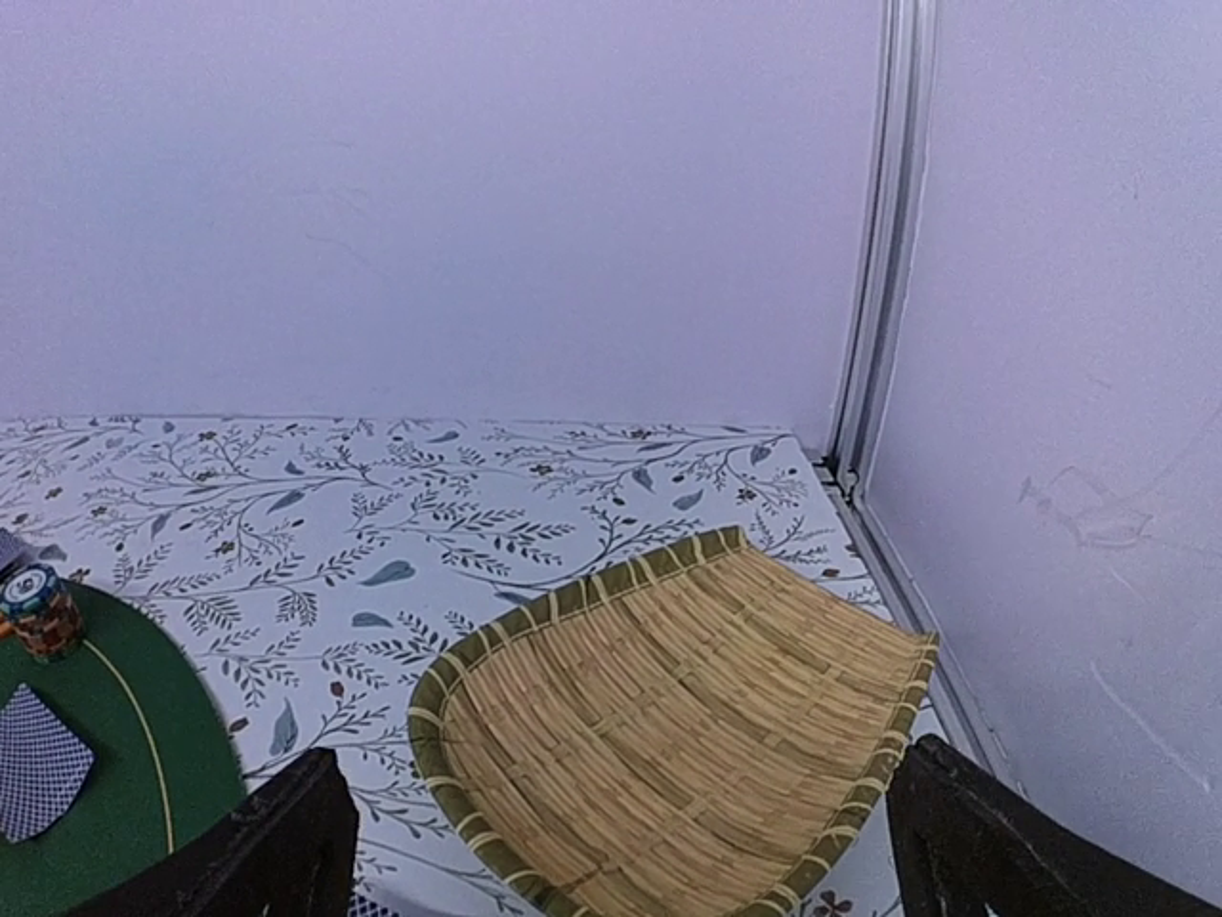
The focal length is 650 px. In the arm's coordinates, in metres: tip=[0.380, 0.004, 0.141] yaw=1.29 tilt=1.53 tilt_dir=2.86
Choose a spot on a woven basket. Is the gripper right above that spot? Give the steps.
Woven basket: pixel (673, 736)
Going straight down, the gripper lands: below the picture
Offset right in the picture ≈ 0.026 m
Offset up in the picture ≈ 0.108 m
Picture right, in the arm's axes = (cos(yaw), sin(yaw)) = (cos(1.29), sin(1.29)) = (0.277, 0.961)
Picture up, in the arm's axes = (-sin(yaw), cos(yaw)) = (-0.961, 0.277)
Move = offset right × picture right + offset up × picture up = 0.026 × (0.277, 0.961) + 0.108 × (-0.961, 0.277) = (-0.097, 0.055) m
New position = tip + move = (0.380, 0.004) + (-0.097, 0.055) = (0.283, 0.059) m
Distance to move = √((-0.097)² + 0.055²) = 0.112 m
Lined up (within 0.02 m)? 0.112 ≥ 0.02, so no
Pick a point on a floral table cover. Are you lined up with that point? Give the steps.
Floral table cover: pixel (312, 554)
Going straight down, the gripper lands: below the picture
Offset right in the picture ≈ -0.176 m
Offset up in the picture ≈ 0.228 m
Picture right, in the arm's axes = (cos(yaw), sin(yaw)) = (cos(1.29), sin(1.29)) = (0.277, 0.961)
Picture up, in the arm's axes = (-sin(yaw), cos(yaw)) = (-0.961, 0.277)
Move = offset right × picture right + offset up × picture up = -0.176 × (0.277, 0.961) + 0.228 × (-0.961, 0.277) = (-0.268, -0.106) m
New position = tip + move = (0.380, 0.004) + (-0.268, -0.106) = (0.112, -0.102) m
Distance to move = √((-0.268)² + (-0.106)²) = 0.288 m
Lined up (within 0.02 m)? 0.288 ≥ 0.02, so no
